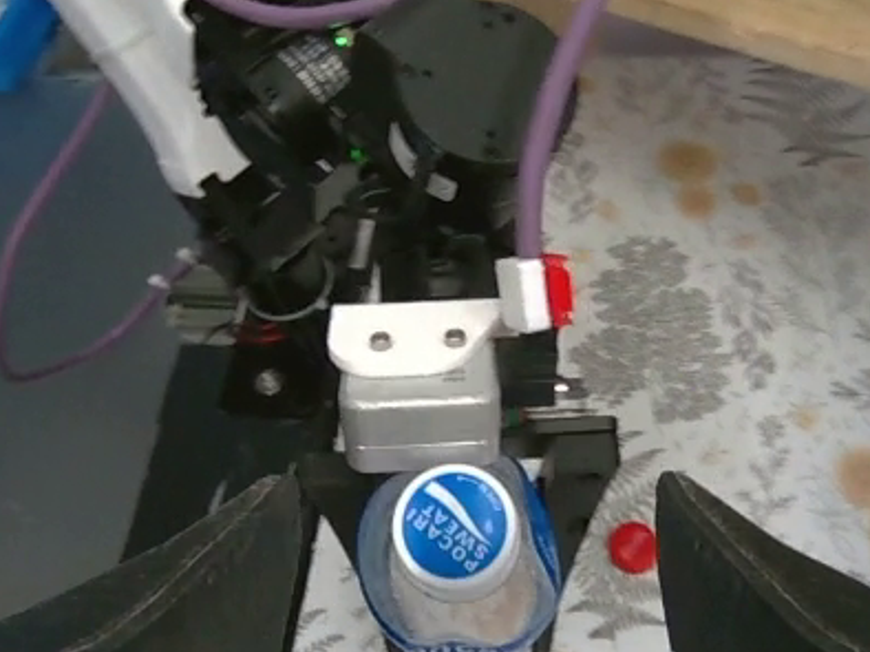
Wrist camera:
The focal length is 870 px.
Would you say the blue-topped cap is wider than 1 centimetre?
yes
